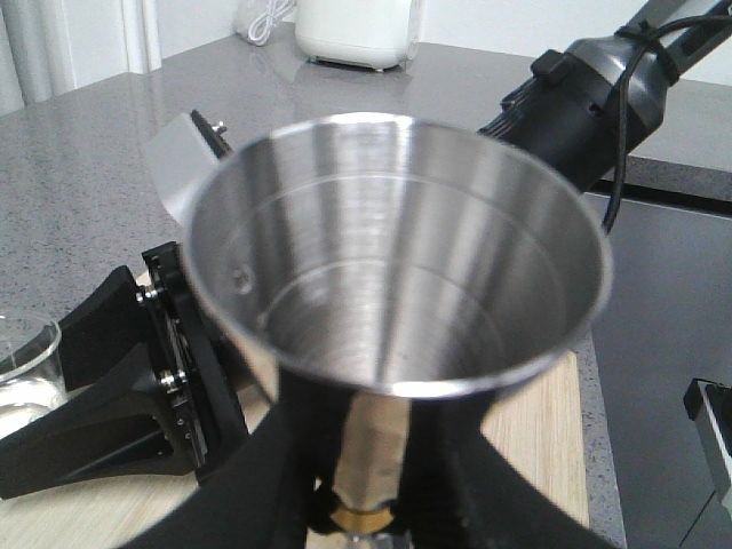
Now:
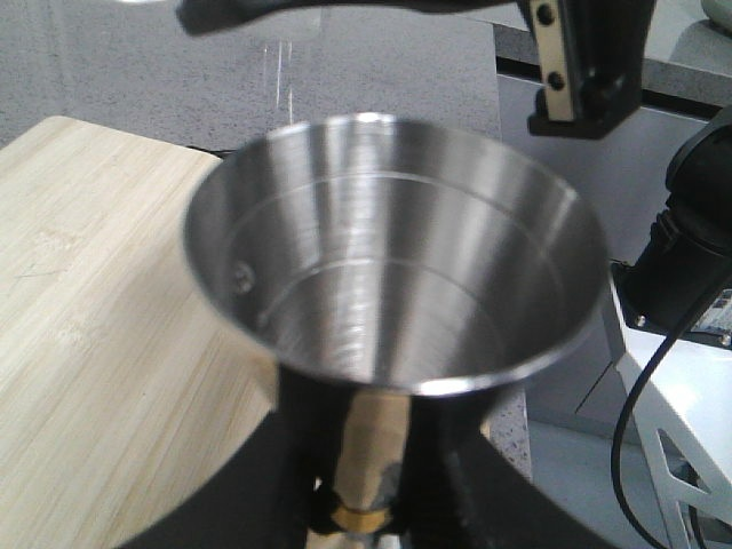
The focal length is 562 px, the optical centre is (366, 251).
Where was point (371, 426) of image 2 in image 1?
on the gripper
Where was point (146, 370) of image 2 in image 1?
hidden
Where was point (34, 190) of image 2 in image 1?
hidden
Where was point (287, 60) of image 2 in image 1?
hidden
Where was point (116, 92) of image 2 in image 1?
hidden
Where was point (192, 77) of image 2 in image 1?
hidden
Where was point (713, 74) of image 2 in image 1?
out of view
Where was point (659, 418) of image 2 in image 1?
out of view
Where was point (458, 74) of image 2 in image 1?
hidden
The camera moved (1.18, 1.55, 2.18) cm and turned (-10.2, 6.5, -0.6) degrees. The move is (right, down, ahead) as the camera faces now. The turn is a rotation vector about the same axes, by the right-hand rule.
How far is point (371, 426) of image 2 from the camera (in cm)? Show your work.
Match in image 1: it moves with the camera, so can't triangulate
Estimated depth: about 6.8 cm
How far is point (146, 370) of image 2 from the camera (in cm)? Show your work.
Match in image 1: hidden, so can't triangulate
Estimated depth: about 23.3 cm
